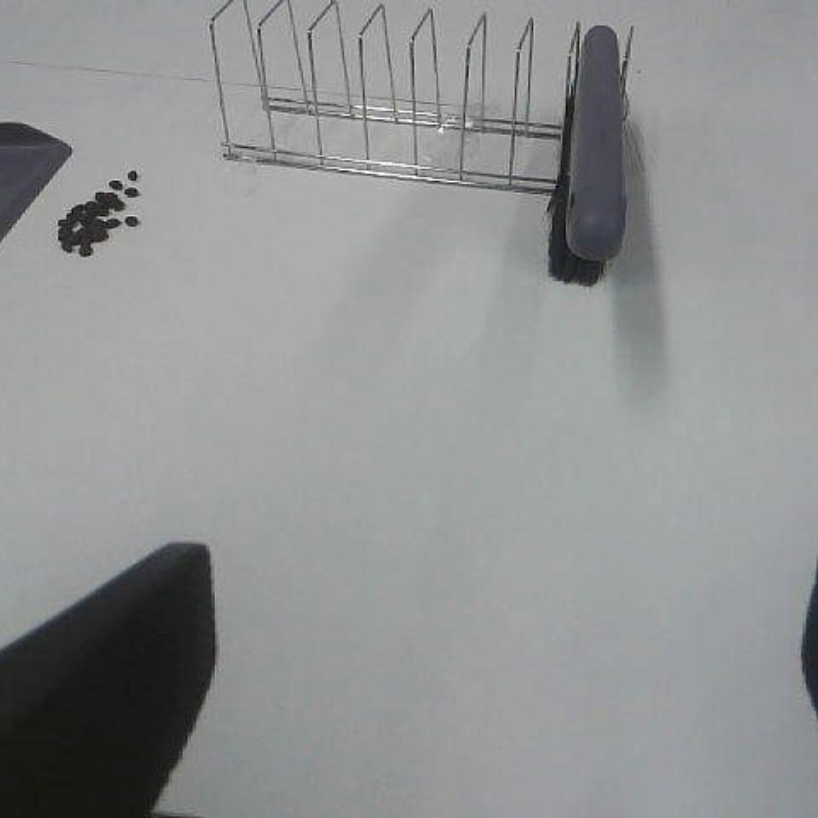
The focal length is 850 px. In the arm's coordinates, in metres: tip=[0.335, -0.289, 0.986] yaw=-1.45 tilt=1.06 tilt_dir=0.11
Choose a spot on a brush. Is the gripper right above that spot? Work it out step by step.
Brush: pixel (592, 154)
Spot straight below the gripper: below the image
Error right in the image ≈ 0.050 m
Error up in the image ≈ 0.315 m
Image right, in the arm's axes = (cos(yaw), sin(yaw)) = (cos(-1.45), sin(-1.45)) = (0.121, -0.993)
Image up, in the arm's axes = (-sin(yaw), cos(yaw)) = (0.993, 0.121)
Move = error right × image right + error up × image up = 0.050 × (0.121, -0.993) + 0.315 × (0.993, 0.121) = (0.319, -0.012) m
Goal = tip + move = (0.335, -0.289) + (0.319, -0.012) = (0.654, -0.301) m
Distance to move = √(0.319² + (-0.012)²) = 0.319 m
Lined up (within 0.02 m)? 0.319 ≥ 0.02, so no
